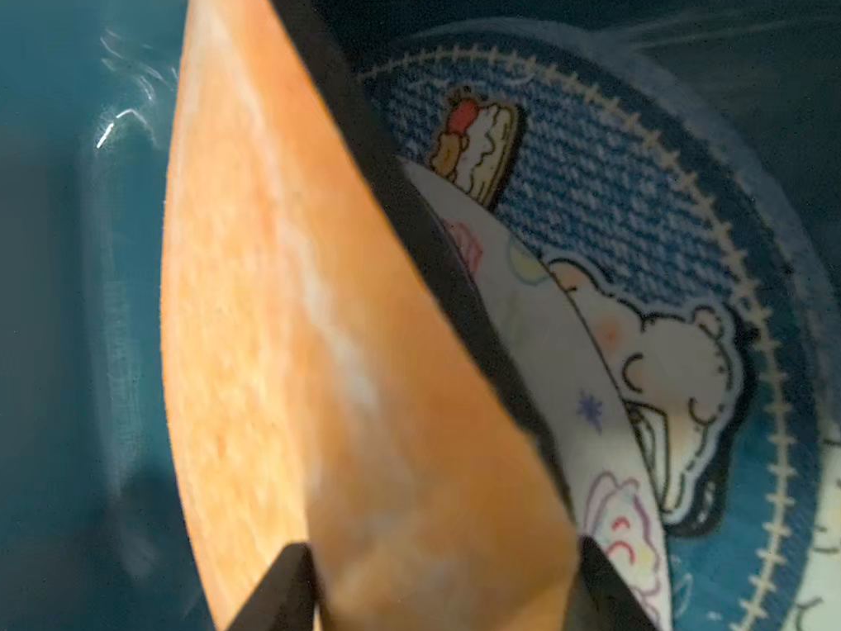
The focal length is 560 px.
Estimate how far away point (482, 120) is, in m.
0.13
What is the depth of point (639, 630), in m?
0.07
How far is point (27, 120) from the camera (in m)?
0.24
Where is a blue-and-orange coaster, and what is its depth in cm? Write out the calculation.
Pixel: (639, 258)
Edge pixels: (556, 437), (833, 301)
Span in pixels = √((833 - 556)² + (437 - 301)²) = 309 px
Real span ≈ 5.7 cm
Distance = focal length · real span / span in pixels = 560 · 5.7 / 309 = 10.3 cm
